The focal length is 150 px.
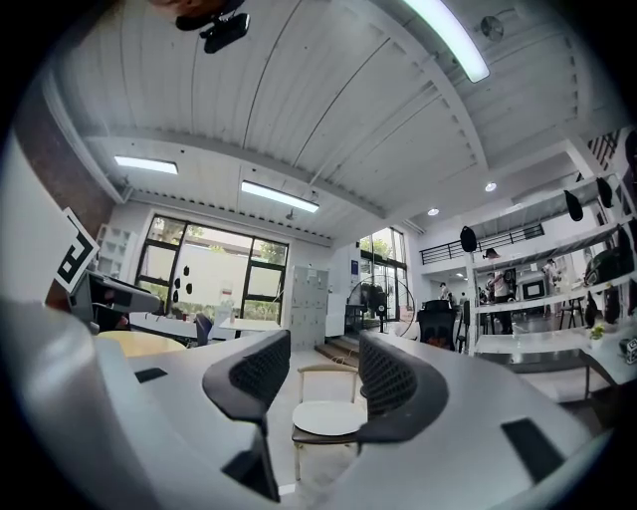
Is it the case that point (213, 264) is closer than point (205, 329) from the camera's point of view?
No

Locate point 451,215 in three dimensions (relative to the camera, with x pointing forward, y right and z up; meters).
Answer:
(6.286, 6.678, 2.094)

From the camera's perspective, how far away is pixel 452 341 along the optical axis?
142.6 cm

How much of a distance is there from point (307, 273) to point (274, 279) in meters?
0.997

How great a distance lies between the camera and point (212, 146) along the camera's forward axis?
1.442 metres

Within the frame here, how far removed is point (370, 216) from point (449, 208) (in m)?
5.884

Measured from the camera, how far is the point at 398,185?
2254 millimetres

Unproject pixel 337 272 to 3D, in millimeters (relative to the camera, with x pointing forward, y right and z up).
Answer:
(4633, 483, -507)

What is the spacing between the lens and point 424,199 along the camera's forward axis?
2294 millimetres

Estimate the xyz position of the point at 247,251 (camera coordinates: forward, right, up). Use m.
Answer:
(3.668, -1.935, 0.117)

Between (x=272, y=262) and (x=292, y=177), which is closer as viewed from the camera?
(x=292, y=177)

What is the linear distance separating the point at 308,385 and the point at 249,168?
10.625 feet

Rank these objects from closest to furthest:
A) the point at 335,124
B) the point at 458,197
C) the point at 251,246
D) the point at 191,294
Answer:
the point at 335,124
the point at 458,197
the point at 191,294
the point at 251,246

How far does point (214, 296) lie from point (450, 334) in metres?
4.480

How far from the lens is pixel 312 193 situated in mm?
2625

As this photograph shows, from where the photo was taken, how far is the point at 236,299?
3.273m

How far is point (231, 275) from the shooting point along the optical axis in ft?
10.974

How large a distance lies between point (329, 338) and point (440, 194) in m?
3.840

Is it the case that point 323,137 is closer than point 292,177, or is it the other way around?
point 323,137

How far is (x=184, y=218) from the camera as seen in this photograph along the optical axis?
2848 mm

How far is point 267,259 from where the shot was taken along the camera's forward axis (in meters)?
3.897

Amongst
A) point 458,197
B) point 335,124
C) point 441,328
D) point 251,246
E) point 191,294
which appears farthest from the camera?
point 251,246

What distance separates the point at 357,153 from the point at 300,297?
2941mm
